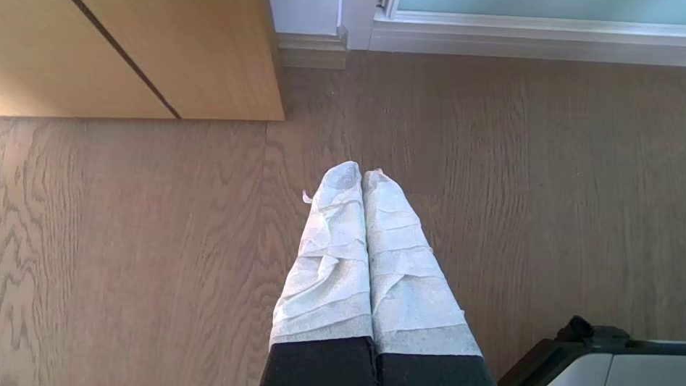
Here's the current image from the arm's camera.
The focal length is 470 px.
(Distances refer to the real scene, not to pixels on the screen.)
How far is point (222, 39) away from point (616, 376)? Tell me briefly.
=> Around 50.1 cm, point to point.
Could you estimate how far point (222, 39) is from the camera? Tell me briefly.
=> 48.2 cm or so.
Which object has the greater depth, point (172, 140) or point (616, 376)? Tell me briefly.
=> It would be point (172, 140).
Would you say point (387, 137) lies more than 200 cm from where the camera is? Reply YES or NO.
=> NO.
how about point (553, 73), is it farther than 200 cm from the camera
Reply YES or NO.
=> NO.
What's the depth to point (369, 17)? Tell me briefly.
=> Point (369, 17) sits about 69.1 cm away.
